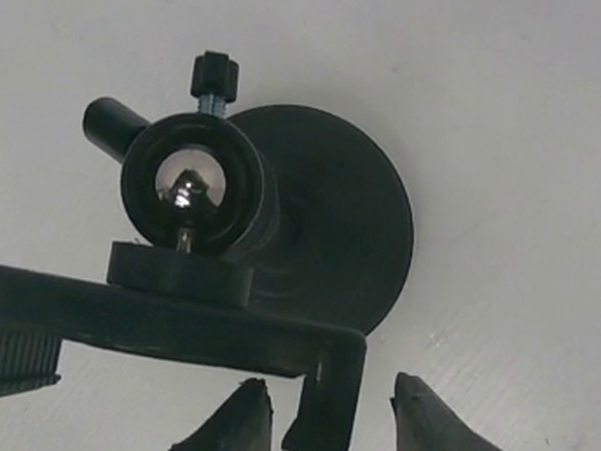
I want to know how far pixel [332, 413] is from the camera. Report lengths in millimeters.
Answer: 114 millimeters
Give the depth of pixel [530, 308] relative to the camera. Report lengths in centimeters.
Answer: 29.5 centimeters
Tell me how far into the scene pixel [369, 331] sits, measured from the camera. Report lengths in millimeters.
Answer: 296 millimeters
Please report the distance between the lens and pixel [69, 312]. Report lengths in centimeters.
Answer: 11.8 centimeters
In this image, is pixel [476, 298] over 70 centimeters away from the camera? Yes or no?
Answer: No
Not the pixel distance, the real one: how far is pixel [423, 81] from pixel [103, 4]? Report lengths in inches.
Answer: 5.8 inches
